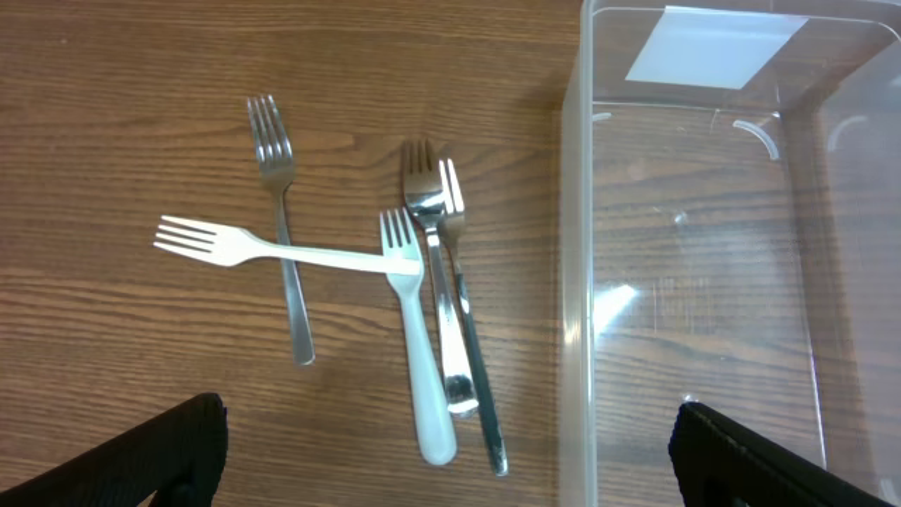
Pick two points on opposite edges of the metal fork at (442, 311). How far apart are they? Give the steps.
Actual size ≈ 18.7 cm
Edges: (415, 143), (460, 416)
Apparent size = √((460 − 415)² + (416 − 143)²) = 277 px
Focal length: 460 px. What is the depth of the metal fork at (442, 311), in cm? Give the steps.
Depth = focal length × actual size / apparent size = 460 × 18.7 / 277 = 31.1 cm
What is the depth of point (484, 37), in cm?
34.9
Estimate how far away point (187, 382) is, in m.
0.29
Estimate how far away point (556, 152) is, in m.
0.33
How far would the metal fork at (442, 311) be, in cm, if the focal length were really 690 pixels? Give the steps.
Depth = focal length × actual size / apparent size = 690 × 18.7 / 277 = 46.6 cm
